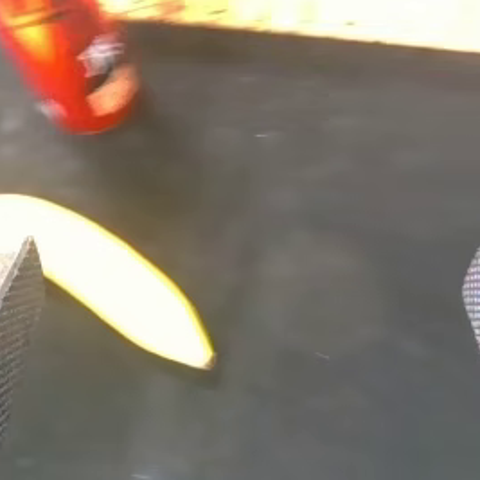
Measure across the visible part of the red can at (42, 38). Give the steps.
Physical size ≈ 5.2 cm
Opposite edges: (11, 58), (98, 4)
Size in pixels = √((98 - 11)² + (58 - 4)²) = 102 px
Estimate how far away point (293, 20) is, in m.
0.35
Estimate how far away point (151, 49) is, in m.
0.37
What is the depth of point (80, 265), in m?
0.30
